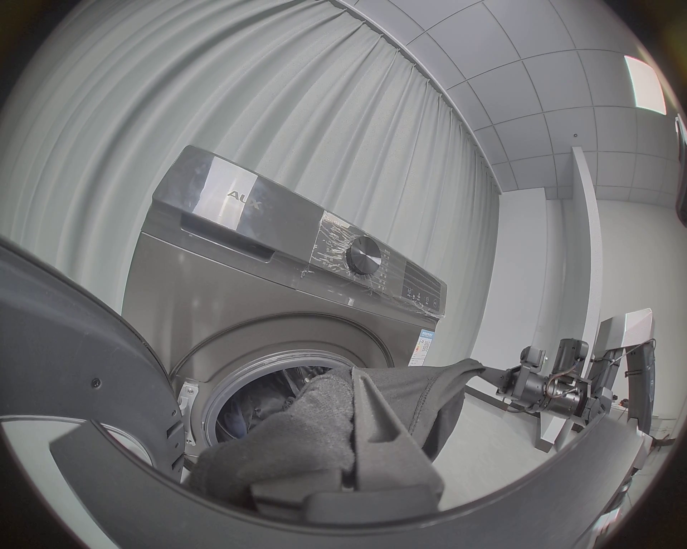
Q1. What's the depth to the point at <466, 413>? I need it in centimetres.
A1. Measured from the camera, the point at <466, 413> is 127.5 cm away.

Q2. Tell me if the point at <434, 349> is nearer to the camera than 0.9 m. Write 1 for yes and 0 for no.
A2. 0

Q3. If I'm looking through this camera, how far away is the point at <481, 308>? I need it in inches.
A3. In this image, the depth of the point at <481, 308> is roughly 75.9 in.

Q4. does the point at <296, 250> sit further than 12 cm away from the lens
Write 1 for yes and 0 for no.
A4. 1

